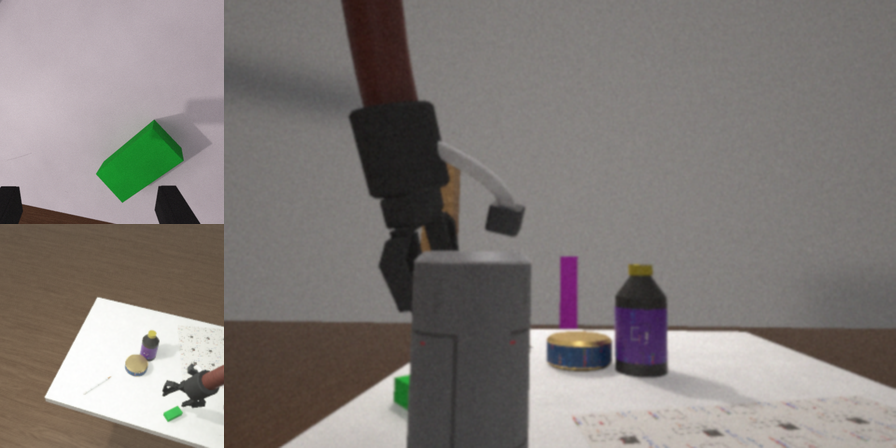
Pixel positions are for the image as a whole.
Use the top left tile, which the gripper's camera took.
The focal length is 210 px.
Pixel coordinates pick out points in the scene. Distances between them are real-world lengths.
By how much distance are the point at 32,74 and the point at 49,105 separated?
0.03m

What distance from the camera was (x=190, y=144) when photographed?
0.509 ft

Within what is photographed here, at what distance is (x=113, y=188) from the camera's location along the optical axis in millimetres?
153

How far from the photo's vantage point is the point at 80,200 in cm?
19.1

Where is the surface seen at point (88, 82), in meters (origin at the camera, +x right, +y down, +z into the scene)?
(-0.018, -0.023, 0.163)

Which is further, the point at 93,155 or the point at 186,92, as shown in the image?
the point at 93,155

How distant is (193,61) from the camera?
142 millimetres

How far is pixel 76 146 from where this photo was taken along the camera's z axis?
179 mm

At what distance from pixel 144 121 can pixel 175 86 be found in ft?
0.11

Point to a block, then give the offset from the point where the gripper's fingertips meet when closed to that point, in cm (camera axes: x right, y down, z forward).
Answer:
(140,161), offset (3.0, -0.5, 4.9)

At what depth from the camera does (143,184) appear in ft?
0.48

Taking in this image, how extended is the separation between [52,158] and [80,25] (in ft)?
0.39

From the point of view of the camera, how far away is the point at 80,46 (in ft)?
0.52

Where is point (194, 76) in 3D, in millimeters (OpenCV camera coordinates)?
(56, -24, 144)

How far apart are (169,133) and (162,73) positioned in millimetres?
44

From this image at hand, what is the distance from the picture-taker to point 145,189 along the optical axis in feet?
0.56

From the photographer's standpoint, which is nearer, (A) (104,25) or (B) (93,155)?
(A) (104,25)
